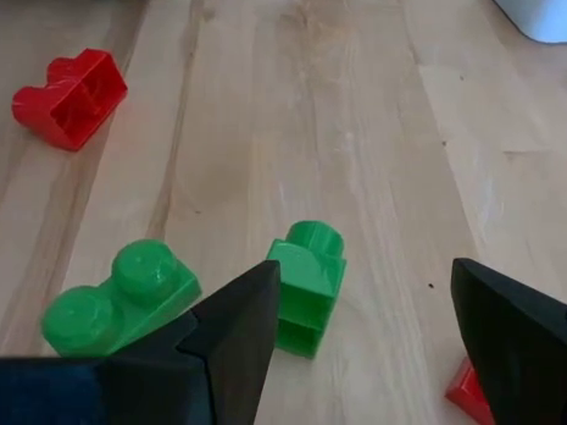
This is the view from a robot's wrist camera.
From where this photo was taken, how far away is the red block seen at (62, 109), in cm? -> 23.3 centimeters
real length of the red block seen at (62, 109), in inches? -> 2.6 inches
